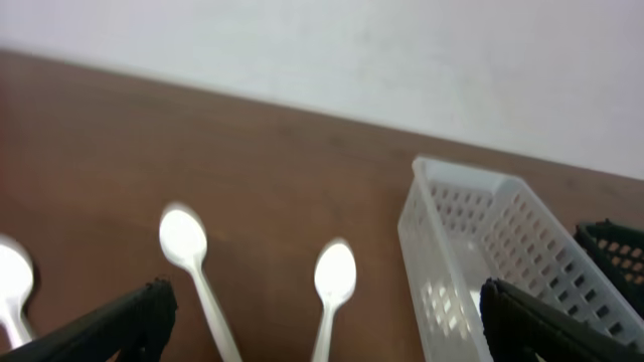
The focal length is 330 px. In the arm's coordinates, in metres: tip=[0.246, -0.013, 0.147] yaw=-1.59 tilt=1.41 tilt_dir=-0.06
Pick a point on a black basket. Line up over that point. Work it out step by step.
Black basket: at (611, 241)
Where the gripper would land: below the picture
Offset right in the picture ≈ 0.316 m
Offset up in the picture ≈ 0.173 m
Picture right, in the arm's axes = (cos(yaw), sin(yaw)) = (cos(-1.59), sin(-1.59)) = (-0.019, -1.000)
Picture up, in the arm's axes = (-sin(yaw), cos(yaw)) = (1.000, -0.019)
Move = offset right · picture right + offset up · picture up = 0.316 · (-0.019, -1.000) + 0.173 · (1.000, -0.019) = (0.167, -0.319) m
New position = tip + move = (0.246, -0.013) + (0.167, -0.319) = (0.413, -0.332) m
Distance to move = √(0.167² + (-0.319)²) = 0.360 m
Already lined up (within 0.02 m)? 0.360 ≥ 0.02, so no
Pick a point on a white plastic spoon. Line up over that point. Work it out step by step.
White plastic spoon: at (16, 273)
Where the gripper would land: below the picture
Offset right in the picture ≈ -0.191 m
Offset up in the picture ≈ 0.092 m
Picture right, in the arm's axes = (cos(yaw), sin(yaw)) = (cos(-1.59), sin(-1.59)) = (-0.019, -1.000)
Picture up, in the arm's axes = (-sin(yaw), cos(yaw)) = (1.000, -0.019)
Move = offset right · picture right + offset up · picture up = -0.191 · (-0.019, -1.000) + 0.092 · (1.000, -0.019) = (0.096, 0.189) m
New position = tip + move = (0.246, -0.013) + (0.096, 0.189) = (0.342, 0.176) m
Distance to move = √(0.096² + 0.189²) = 0.212 m
Already lined up (within 0.02 m)? 0.212 ≥ 0.02, so no
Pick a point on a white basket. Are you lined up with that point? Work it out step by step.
White basket: at (481, 231)
Where the gripper would land: below the picture
Offset right in the picture ≈ 0.222 m
Offset up in the picture ≈ 0.219 m
Picture right, in the arm's axes = (cos(yaw), sin(yaw)) = (cos(-1.59), sin(-1.59)) = (-0.019, -1.000)
Picture up, in the arm's axes = (-sin(yaw), cos(yaw)) = (1.000, -0.019)
Move = offset right · picture right + offset up · picture up = 0.222 · (-0.019, -1.000) + 0.219 · (1.000, -0.019) = (0.215, -0.226) m
New position = tip + move = (0.246, -0.013) + (0.215, -0.226) = (0.461, -0.239) m
Distance to move = √(0.215² + (-0.226)²) = 0.312 m
Lined up (within 0.02 m)? 0.312 ≥ 0.02, so no
